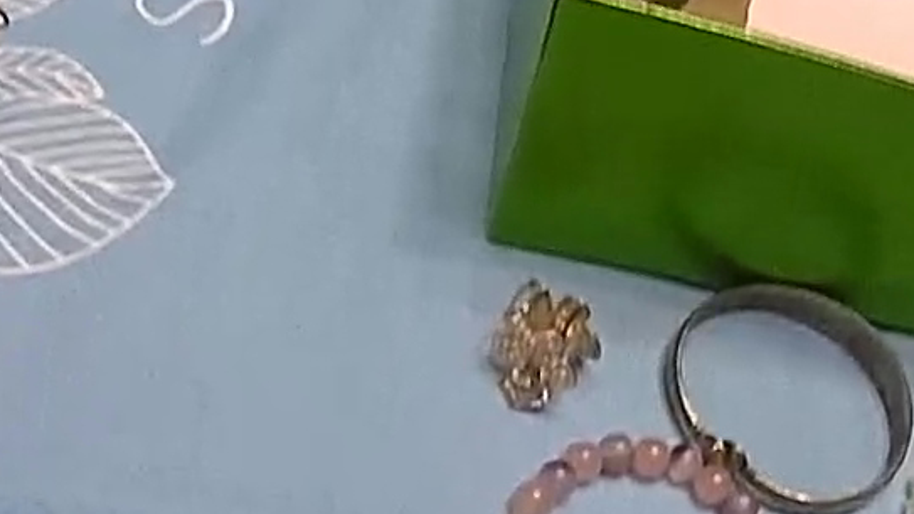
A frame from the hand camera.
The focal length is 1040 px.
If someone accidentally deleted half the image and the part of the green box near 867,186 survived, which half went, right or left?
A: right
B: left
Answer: B
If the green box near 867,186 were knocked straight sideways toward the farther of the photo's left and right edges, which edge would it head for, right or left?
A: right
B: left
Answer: B
